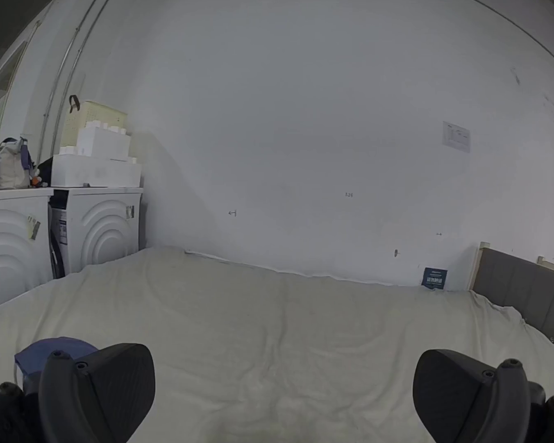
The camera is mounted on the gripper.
i need the depth for point x=313, y=248
A: 7.8 ft B: 4.3 ft
B
i need the depth for point x=165, y=420
A: 0.9 ft B: 0.5 ft C: 0.3 ft
A
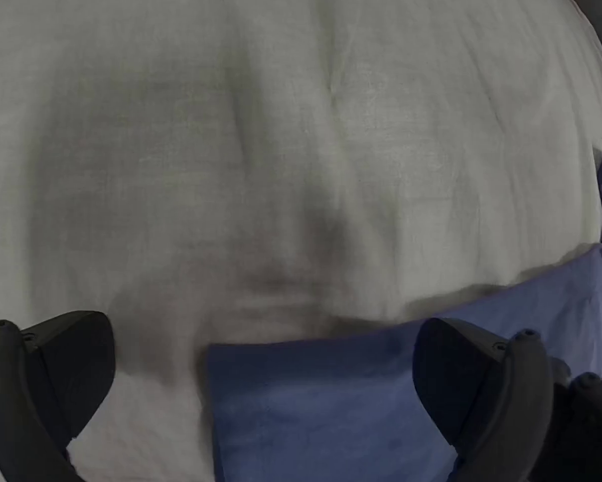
i need the depth for point x=388, y=112
A: 0.2 ft B: 0.4 ft
B
i need the depth for point x=111, y=278
0.3 ft
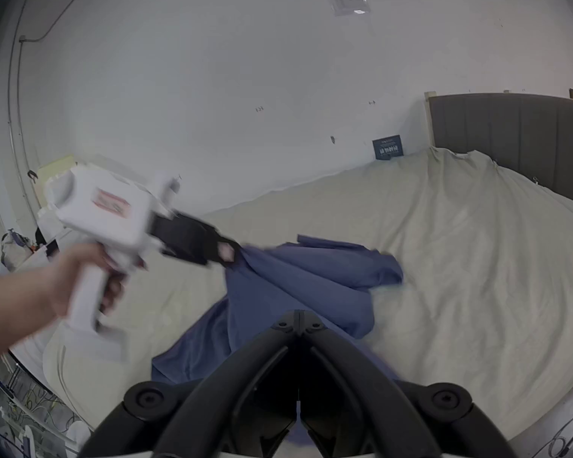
i need the depth for point x=384, y=118
A: 15.6 ft B: 3.3 ft C: 7.2 ft
B
i need the depth for point x=465, y=274
A: 1.0 ft B: 1.5 ft
A
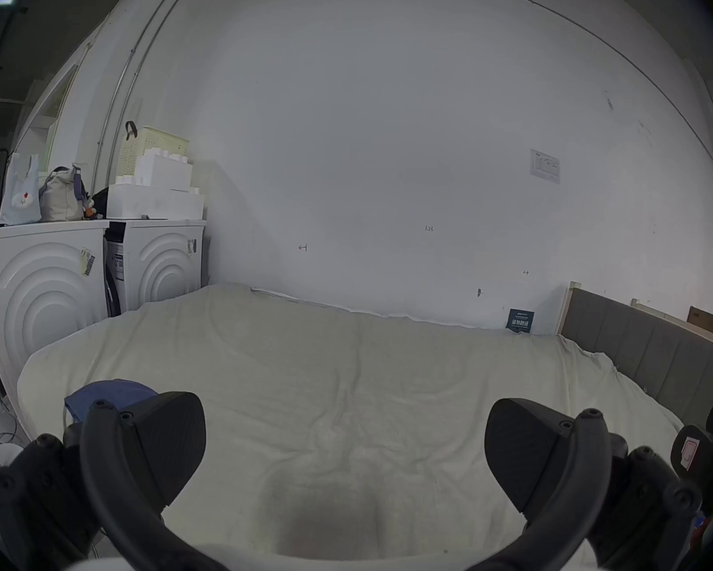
i need the depth for point x=202, y=84
A: 3.9 ft B: 8.2 ft C: 17.3 ft
A
i need the depth for point x=433, y=191
A: 2.1 ft B: 3.9 ft
B
